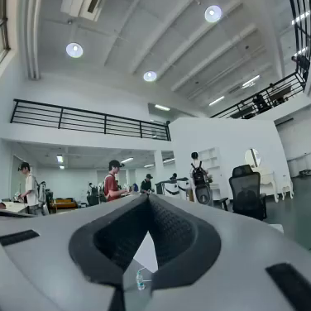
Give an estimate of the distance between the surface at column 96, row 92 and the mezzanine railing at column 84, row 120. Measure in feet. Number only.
4.1
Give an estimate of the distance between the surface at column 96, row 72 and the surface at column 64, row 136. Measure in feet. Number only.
9.4
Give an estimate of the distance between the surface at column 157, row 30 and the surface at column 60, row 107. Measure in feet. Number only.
13.6
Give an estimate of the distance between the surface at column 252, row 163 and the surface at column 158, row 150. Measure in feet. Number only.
10.4
